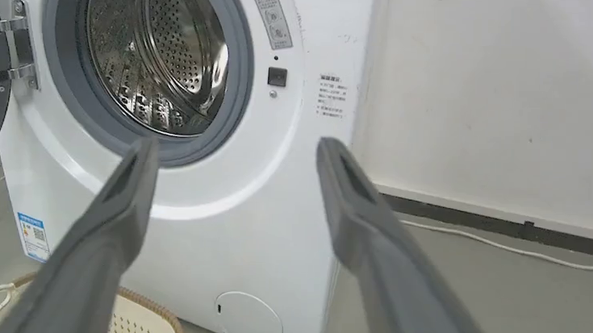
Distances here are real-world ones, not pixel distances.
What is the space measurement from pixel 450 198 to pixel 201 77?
2.209 feet

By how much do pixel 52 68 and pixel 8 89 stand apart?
7.6 cm

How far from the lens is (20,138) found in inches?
23.99

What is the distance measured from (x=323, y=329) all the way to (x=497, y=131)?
2.013 ft

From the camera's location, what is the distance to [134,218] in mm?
83

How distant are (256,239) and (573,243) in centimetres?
82.7

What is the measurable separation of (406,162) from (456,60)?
0.27 metres

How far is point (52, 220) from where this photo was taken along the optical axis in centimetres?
67.8

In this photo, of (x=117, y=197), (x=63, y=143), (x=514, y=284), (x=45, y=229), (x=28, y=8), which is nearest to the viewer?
(x=117, y=197)

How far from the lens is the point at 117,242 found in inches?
3.10

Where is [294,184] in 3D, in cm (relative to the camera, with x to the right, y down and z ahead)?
(-0.3, 2.1, 50.2)

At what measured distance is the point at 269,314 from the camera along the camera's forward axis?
623mm

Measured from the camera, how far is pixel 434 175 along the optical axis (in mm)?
1039

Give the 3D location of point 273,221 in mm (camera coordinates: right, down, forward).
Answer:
(-32, 72, 537)

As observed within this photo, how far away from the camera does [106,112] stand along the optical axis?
611mm

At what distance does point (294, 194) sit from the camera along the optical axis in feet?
1.67

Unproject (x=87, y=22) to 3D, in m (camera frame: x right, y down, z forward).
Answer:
(-0.338, -0.234, 0.579)

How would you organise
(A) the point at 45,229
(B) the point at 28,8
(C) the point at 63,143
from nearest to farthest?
1. (B) the point at 28,8
2. (C) the point at 63,143
3. (A) the point at 45,229

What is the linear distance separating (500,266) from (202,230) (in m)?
0.70

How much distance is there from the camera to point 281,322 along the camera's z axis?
623mm

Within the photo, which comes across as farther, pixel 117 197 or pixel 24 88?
pixel 24 88

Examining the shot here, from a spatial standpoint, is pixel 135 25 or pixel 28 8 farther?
pixel 135 25

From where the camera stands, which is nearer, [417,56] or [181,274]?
[181,274]
